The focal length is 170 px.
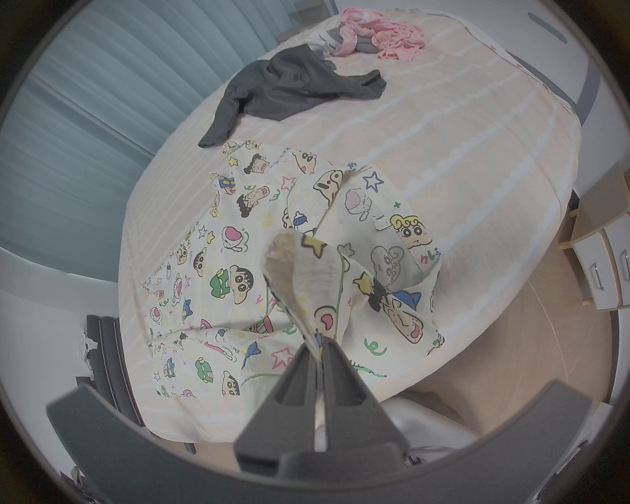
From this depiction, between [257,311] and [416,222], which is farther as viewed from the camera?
[257,311]

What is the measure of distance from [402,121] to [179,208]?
21.40 inches

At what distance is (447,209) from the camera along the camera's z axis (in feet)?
0.548

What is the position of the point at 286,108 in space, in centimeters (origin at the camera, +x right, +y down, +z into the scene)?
(-6.0, -30.4, 29.0)

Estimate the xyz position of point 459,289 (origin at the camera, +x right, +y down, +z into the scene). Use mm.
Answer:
(155, 39, 145)

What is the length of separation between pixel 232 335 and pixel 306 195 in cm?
20.7

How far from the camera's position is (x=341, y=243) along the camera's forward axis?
0.201m

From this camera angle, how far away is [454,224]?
16.1 centimetres

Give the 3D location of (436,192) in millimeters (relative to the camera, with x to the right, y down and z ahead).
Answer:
(151, -74, 176)

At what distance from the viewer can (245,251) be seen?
0.237m

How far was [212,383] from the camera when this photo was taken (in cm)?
20.3

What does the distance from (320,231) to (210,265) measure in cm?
20.2

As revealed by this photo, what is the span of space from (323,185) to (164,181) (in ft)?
2.311

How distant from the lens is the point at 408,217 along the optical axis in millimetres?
174

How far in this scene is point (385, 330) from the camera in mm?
129

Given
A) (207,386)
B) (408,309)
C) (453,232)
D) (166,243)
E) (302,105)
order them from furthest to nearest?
(166,243)
(302,105)
(207,386)
(453,232)
(408,309)

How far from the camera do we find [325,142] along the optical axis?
0.249 m

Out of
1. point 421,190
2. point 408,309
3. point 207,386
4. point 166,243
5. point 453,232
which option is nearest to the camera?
point 408,309

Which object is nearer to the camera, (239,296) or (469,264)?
(469,264)

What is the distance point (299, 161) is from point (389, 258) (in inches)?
7.66

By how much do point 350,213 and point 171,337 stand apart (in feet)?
1.323

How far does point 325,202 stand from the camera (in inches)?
8.10

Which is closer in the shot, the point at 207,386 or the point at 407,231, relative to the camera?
the point at 407,231
